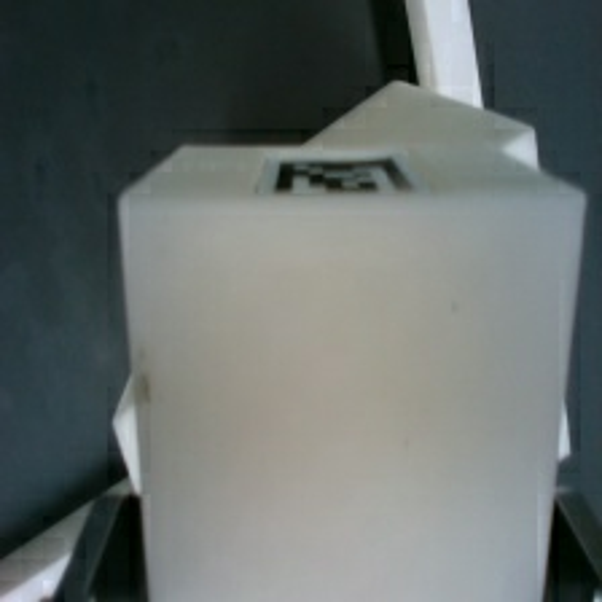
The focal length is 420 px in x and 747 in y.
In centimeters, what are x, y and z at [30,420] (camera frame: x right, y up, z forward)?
(-16.8, -4.3, 26.1)

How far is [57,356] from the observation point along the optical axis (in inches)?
10.04

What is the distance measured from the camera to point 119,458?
269mm

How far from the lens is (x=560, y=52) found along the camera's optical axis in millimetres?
241

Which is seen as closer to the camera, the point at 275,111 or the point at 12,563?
the point at 275,111

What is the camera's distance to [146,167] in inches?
9.41

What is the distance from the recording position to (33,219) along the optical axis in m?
0.240

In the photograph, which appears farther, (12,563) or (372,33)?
(12,563)

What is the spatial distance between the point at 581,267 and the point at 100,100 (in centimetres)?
28.9

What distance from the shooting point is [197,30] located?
0.228 meters

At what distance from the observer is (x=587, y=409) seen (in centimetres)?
28.3

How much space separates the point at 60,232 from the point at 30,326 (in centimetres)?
3.9

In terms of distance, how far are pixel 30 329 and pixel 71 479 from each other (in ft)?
0.194

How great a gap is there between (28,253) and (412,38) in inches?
8.89

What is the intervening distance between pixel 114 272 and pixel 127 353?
2.9cm

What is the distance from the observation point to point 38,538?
27.0cm

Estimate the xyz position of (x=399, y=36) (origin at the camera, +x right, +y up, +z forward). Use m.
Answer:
(0.052, 0.080, 0.234)

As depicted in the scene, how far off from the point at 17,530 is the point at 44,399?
0.058 metres

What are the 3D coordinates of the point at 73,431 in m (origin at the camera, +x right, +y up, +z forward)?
(-0.143, -0.047, 0.264)

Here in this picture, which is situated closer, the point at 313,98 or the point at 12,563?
the point at 313,98

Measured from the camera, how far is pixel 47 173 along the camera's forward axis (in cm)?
23.6
